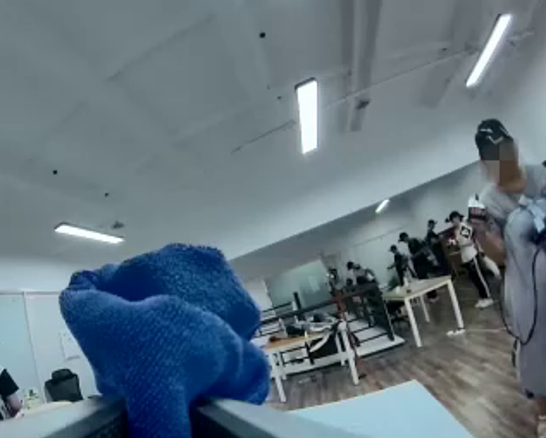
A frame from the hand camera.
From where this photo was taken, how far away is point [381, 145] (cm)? approximately 462.0 cm
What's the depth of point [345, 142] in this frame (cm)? approximately 470.1 cm
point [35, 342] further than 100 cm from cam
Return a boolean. true
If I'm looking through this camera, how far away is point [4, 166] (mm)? approximately 2000 mm
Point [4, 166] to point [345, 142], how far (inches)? approximately 201.3 in
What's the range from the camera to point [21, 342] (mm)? approximately 1999 mm
